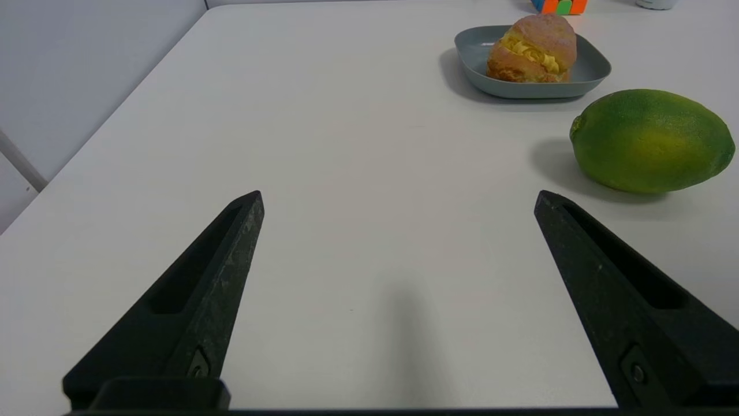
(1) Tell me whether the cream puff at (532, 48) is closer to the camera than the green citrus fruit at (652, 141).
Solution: nope
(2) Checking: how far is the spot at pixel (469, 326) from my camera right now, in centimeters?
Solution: 18.3 cm
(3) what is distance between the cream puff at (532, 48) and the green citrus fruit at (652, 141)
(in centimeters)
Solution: 13.9 cm
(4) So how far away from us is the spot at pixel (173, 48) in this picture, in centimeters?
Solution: 44.9 cm
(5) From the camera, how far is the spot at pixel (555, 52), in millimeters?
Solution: 302 mm
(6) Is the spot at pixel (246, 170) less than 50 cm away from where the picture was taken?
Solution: yep
